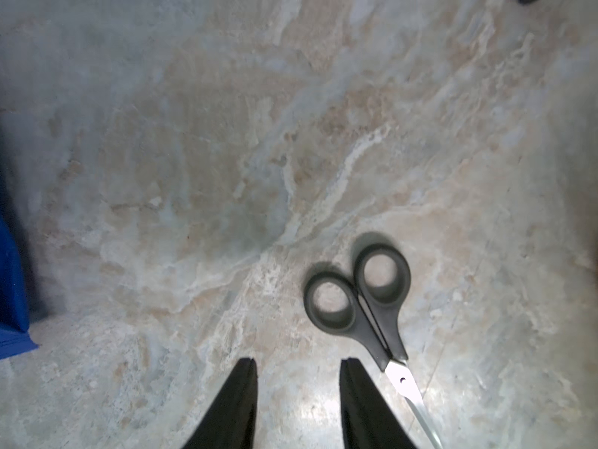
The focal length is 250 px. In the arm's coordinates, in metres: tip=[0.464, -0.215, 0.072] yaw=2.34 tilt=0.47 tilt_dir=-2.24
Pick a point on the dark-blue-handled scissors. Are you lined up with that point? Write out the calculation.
Dark-blue-handled scissors: pixel (348, 323)
Going straight down, the gripper lands at: (304, 315)
Offset right in the image ≈ 0.027 m
Offset up in the image ≈ -0.004 m
Image right, in the arm's axes = (cos(yaw), sin(yaw)) = (cos(2.34), sin(2.34)) = (-0.696, 0.718)
Image up, in the arm's axes = (-sin(yaw), cos(yaw)) = (-0.718, -0.696)
Move = offset right × image right + offset up × image up = 0.027 × (-0.696, 0.718) + (-0.004) × (-0.718, -0.696) = (-0.016, 0.022) m
Goal = tip + move = (0.464, -0.215) + (-0.016, 0.022) = (0.448, -0.193) m
Distance to move = √((-0.016)² + 0.022²) = 0.027 m
Lined up (within 0.02 m)? 0.027 ≥ 0.02, so no
